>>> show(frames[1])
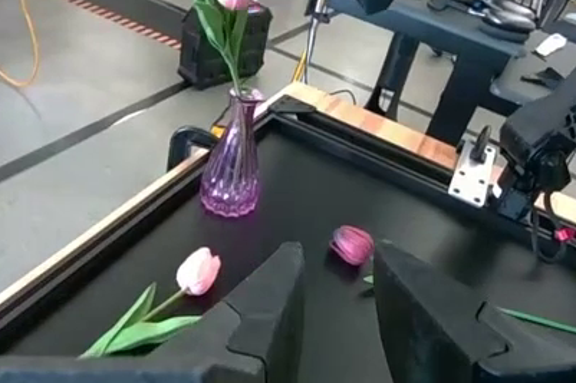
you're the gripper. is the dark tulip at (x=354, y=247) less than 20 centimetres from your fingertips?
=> no
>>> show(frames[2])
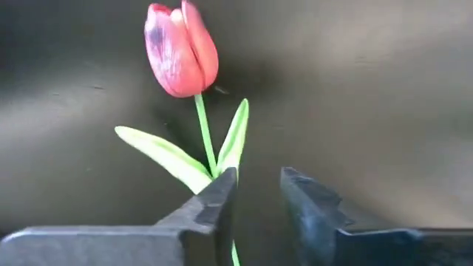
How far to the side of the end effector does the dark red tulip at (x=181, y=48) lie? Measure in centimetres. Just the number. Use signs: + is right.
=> -3.6
